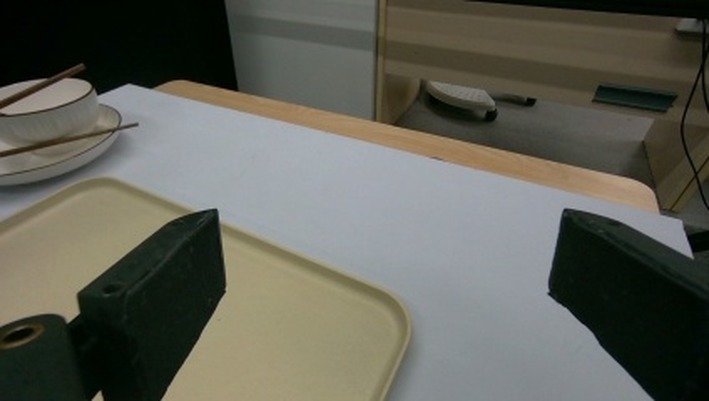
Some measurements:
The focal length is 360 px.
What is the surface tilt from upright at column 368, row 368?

88°

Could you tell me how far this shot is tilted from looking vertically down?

53°

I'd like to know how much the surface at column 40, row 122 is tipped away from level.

86°

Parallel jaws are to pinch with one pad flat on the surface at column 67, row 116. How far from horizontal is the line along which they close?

4°

